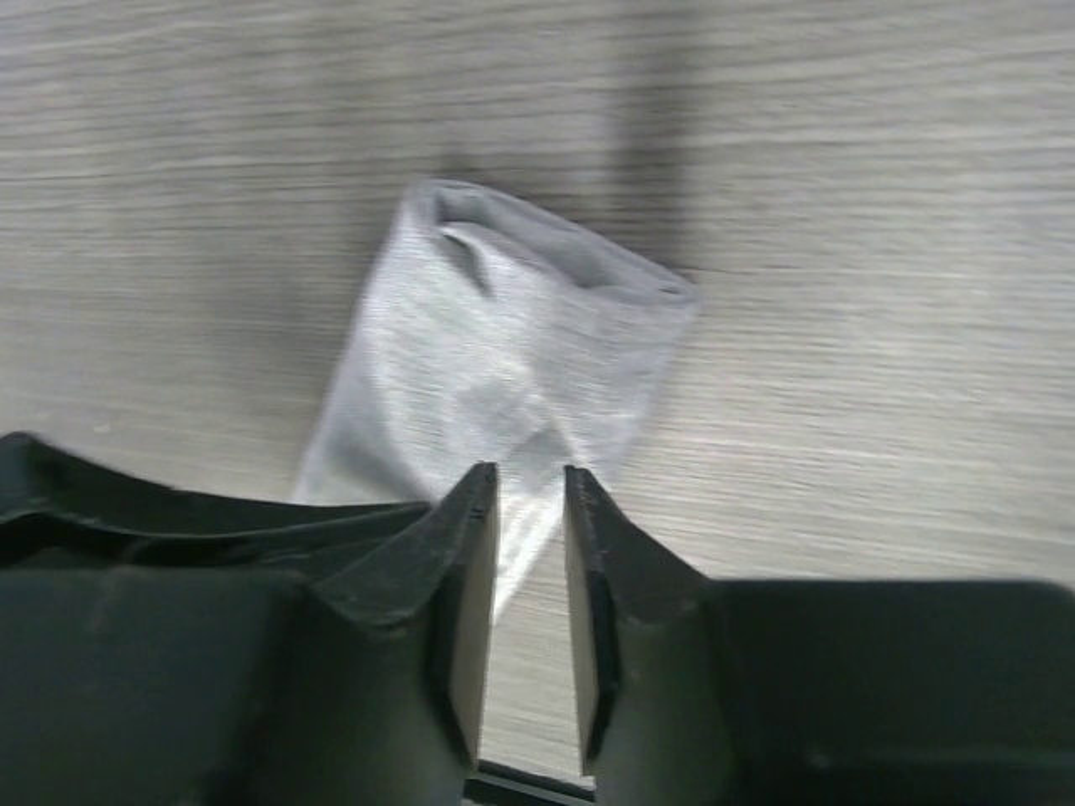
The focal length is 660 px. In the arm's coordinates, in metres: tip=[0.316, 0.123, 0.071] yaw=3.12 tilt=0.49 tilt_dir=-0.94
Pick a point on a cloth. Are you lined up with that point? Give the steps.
Cloth: at (513, 343)
Spot straight below the gripper: (576, 399)
Offset right in the picture ≈ -0.018 m
Offset up in the picture ≈ 0.016 m
Picture right, in the arm's axes = (cos(yaw), sin(yaw)) = (cos(3.12), sin(3.12)) = (-1.000, 0.022)
Picture up, in the arm's axes = (-sin(yaw), cos(yaw)) = (-0.022, -1.000)
Move = offset right · picture right + offset up · picture up = -0.018 · (-1.000, 0.022) + 0.016 · (-0.022, -1.000) = (0.018, -0.016) m
New position = tip + move = (0.316, 0.123) + (0.018, -0.016) = (0.334, 0.107) m
Distance to move = √(0.018² + (-0.016)²) = 0.024 m
Lined up (within 0.02 m)? 0.024 ≥ 0.02, so no
